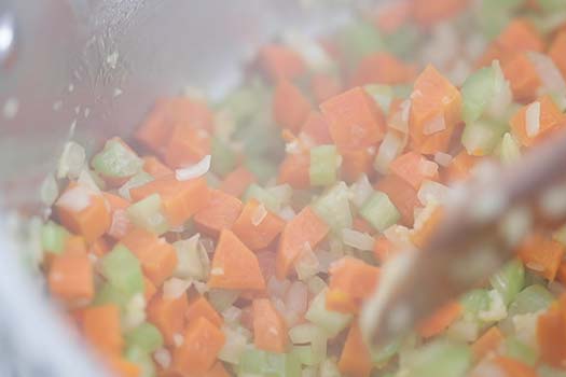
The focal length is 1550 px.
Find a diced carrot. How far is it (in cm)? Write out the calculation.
Location: (432, 112)
Edges: (429, 153), (436, 69)
Size in pixels = √((436 − 429)² + (153 − 69)²) = 84 px
True size ≈ 1.5 cm
Distance = focal length × true size / size in pixels = 1550 × 1.5 / 84 = 27.7 cm
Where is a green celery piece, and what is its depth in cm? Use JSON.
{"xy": [123, 270], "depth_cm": 25.2}
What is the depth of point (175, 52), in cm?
29.6
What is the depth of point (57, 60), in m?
0.261
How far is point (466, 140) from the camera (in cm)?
27.7
